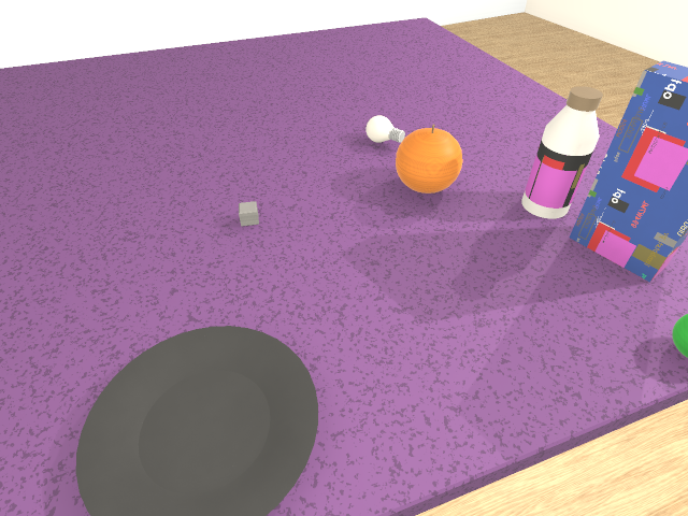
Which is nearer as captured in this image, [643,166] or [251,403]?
[251,403]

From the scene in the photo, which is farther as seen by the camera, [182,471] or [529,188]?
[529,188]

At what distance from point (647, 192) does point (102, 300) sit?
1.710ft

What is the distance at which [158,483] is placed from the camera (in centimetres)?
30.6

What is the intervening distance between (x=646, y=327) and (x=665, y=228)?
3.65 inches

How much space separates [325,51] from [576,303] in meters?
0.741

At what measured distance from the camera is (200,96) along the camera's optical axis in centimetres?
77.3

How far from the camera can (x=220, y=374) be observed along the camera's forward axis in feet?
1.206

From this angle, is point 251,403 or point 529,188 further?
point 529,188

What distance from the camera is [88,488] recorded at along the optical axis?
0.962ft

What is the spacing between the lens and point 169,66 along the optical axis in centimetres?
87.6

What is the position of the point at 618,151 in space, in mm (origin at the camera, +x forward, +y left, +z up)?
(414, -254, 99)

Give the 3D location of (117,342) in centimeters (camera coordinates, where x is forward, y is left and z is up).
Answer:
(39.7, 20.0, -7.5)

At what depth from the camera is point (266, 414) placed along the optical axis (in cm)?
34.2

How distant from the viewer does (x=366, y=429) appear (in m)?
0.337

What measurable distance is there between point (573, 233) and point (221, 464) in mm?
416

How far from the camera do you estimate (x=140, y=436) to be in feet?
1.082
